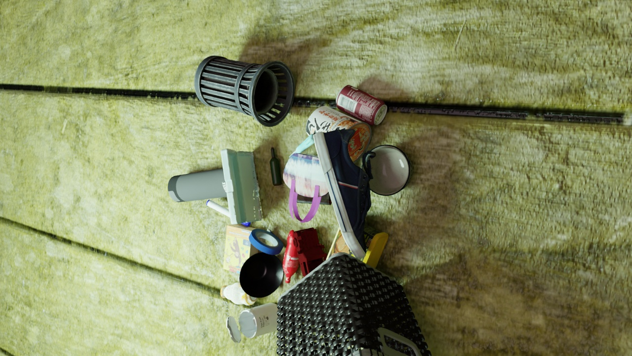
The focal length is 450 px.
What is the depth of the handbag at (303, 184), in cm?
112.7
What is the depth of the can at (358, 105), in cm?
107.6
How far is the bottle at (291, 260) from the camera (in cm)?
119.4
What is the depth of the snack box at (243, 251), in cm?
127.8
